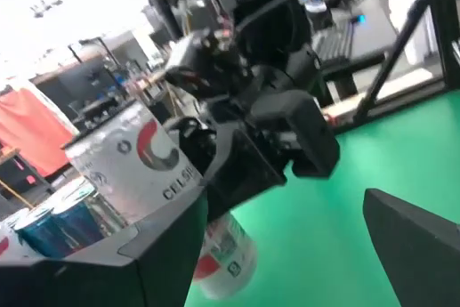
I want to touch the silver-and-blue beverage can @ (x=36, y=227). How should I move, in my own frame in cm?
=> left 23.1 cm, down 11.3 cm and forward 14.1 cm
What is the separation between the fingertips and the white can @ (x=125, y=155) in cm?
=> 10.7 cm
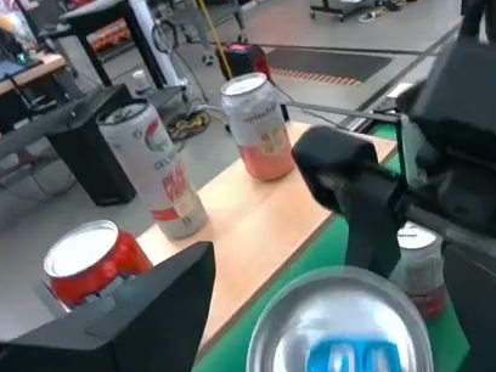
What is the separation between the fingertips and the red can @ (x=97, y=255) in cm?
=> 21.8 cm
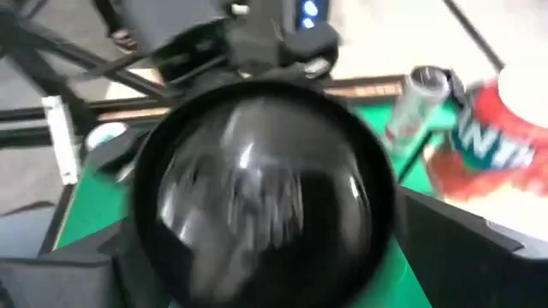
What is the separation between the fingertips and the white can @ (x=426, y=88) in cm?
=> 33.8 cm
